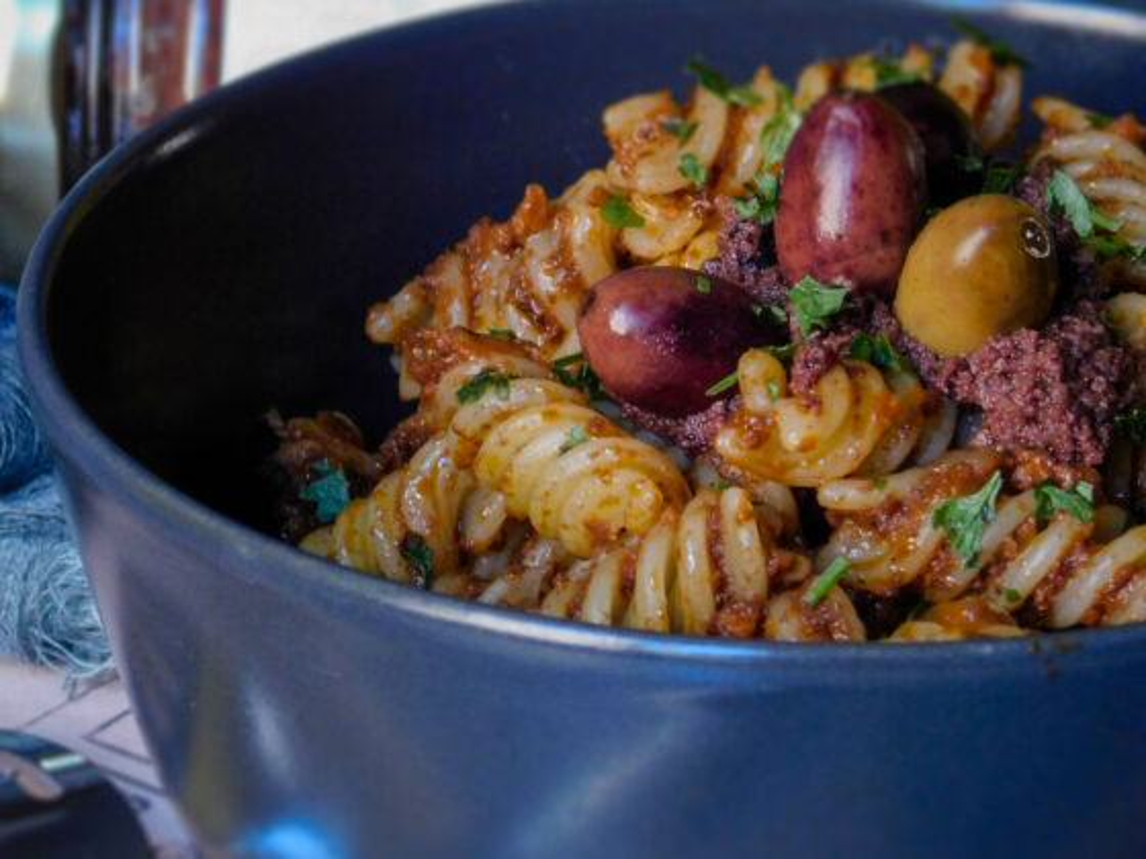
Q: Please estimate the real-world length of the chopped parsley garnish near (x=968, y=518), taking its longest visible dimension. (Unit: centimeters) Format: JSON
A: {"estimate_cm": 1.0}
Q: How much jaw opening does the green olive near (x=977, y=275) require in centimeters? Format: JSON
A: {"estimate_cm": 1.7}
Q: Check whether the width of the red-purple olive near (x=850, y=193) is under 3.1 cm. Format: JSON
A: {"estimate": true}
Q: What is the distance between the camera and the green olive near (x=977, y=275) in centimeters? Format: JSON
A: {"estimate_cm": 31.0}
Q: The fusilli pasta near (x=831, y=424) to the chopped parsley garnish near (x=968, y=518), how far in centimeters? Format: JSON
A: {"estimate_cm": 2.0}
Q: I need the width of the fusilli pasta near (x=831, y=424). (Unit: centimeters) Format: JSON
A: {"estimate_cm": 1.3}
